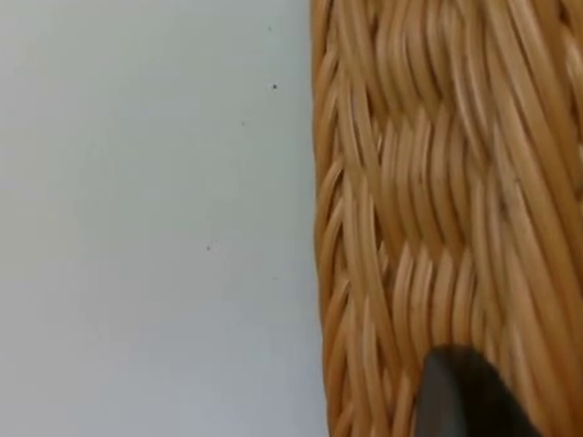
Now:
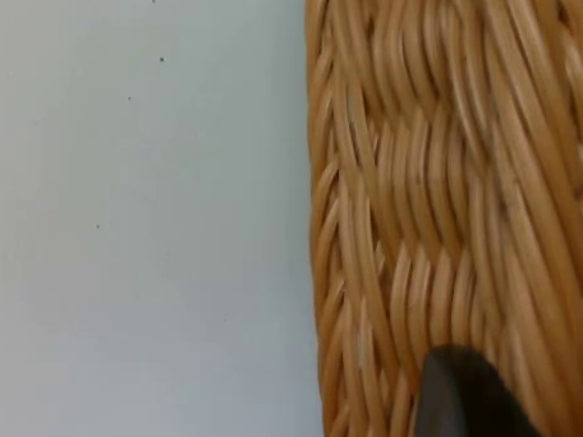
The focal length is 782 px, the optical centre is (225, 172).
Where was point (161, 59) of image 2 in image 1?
[269, 86]
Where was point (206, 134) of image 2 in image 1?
[310, 160]
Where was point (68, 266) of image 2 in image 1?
[176, 284]
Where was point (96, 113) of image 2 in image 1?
[206, 136]
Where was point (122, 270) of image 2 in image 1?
[226, 290]
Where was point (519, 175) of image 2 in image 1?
moved
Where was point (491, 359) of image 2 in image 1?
on the gripper
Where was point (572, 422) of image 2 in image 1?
on the gripper
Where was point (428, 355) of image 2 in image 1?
on the gripper
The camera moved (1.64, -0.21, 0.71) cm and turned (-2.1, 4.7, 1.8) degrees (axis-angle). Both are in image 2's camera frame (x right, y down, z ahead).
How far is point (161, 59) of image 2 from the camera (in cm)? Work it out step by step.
Match in image 1: (269, 86)
Lens distortion: small
With the camera's turn undone = (269, 86) rotated by (2.1, -4.7, -1.8) degrees = (202, 57)
Disparity in x = 202 − 161 = 41 px
Pixels from centre = 202 − 225 = -23 px
Depth = (focal length × move right − pixels from centre × move ahead) / disparity = (782 × 1.64 − (-23) × 0.71) / 41 = (1282.48 − (-16.33)) / 41 = 1298.81 / 41 = 31.7 cm
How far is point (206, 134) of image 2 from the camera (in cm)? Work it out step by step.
Match in image 1: (310, 160)
Lens distortion: small
With the camera's turn undone = (310, 160) rotated by (2.1, -4.7, -1.8) degrees = (245, 130)
Disparity in x = 245 − 206 = 39 px
Pixels from centre = 245 − 225 = 20 px
Depth = (focal length × move right − pixels from centre × move ahead) / disparity = (782 × 1.64 − 20 × 0.71) / 39 = (1282.48 − 14.2) / 39 = 1268.28 / 39 = 32.5 cm
